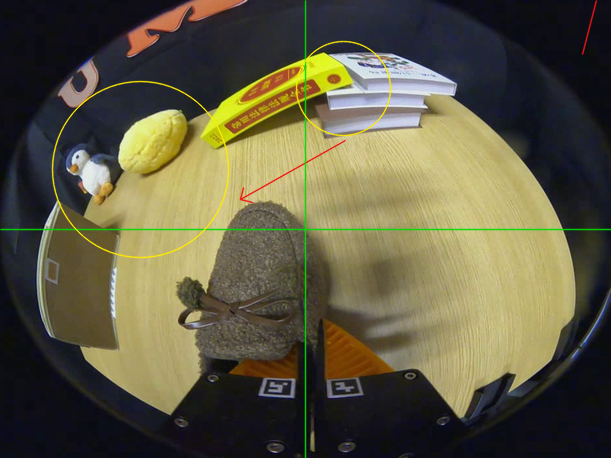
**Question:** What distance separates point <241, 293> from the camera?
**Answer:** The depth is 12.3 cm.

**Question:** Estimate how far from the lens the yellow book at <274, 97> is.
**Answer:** Close to 25.8 cm.

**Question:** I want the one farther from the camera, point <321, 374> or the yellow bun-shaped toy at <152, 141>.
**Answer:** I think the yellow bun-shaped toy at <152, 141>.

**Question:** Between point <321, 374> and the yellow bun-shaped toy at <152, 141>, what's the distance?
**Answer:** Just about 46.8 cm.

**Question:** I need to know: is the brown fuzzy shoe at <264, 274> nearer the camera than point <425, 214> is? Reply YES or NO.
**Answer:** YES

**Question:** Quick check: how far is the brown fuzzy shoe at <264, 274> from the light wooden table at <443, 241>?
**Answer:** approx 17.2 cm

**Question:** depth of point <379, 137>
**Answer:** Roughly 26.6 cm from the viewpoint.

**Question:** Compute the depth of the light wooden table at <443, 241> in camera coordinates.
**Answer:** Roughly 18.1 cm.

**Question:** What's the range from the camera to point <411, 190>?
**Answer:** About 21.6 cm from the camera.

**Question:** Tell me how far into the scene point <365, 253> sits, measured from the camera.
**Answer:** It's about 19.7 cm away.

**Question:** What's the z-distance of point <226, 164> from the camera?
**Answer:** Looks like 30.9 cm.

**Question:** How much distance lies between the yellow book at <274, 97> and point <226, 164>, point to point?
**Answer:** ~14.1 cm

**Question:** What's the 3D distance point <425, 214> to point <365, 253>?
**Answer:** About 8.2 cm apart.

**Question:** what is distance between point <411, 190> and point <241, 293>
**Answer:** The distance is about 20.7 cm.

